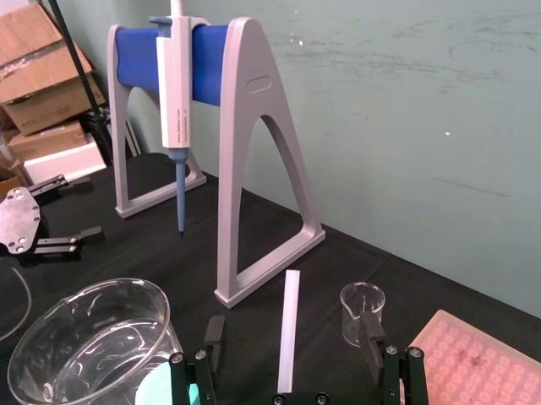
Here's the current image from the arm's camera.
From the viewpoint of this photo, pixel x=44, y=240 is 319 millimetres away.
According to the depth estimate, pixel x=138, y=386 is 187 millimetres from the camera.
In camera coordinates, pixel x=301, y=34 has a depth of 673 millimetres.
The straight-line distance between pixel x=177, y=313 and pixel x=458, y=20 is 548 millimetres.
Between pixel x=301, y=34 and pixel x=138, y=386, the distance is 680 millimetres.
